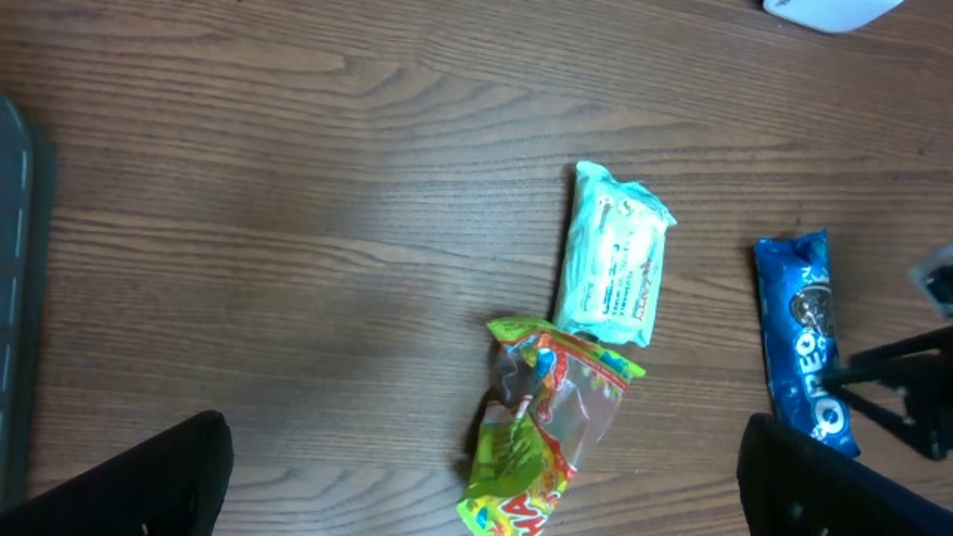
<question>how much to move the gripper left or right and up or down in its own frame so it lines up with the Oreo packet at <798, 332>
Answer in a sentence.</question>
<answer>To line the gripper up with the Oreo packet at <798, 332> in its own frame, it should move 0.247 m right and 0.134 m down.</answer>
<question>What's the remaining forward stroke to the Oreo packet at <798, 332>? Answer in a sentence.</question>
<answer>Projected onto the approach axis, the distance from the fingertips to the Oreo packet at <798, 332> comes to 0.240 m.</answer>
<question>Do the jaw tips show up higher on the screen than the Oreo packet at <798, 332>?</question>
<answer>No.</answer>
